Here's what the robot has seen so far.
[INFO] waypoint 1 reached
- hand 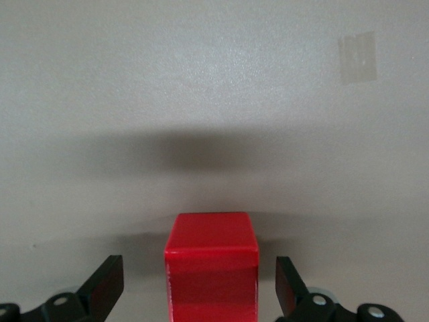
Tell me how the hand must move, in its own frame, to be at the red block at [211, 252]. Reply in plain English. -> 0.8cm to the right, 2.2cm up and 3.5cm back, relative to the hand.
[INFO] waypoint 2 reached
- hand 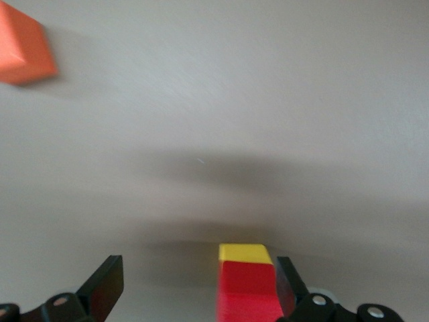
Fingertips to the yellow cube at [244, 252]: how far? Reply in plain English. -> Looks like 11.7cm.
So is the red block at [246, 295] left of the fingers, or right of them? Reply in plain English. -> Right for the red block at [246, 295].
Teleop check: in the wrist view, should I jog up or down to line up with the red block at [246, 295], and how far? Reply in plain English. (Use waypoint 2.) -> Shift 4.8cm down to line up.
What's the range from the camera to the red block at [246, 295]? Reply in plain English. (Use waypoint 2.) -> It's roughly 20.9cm from the lens.
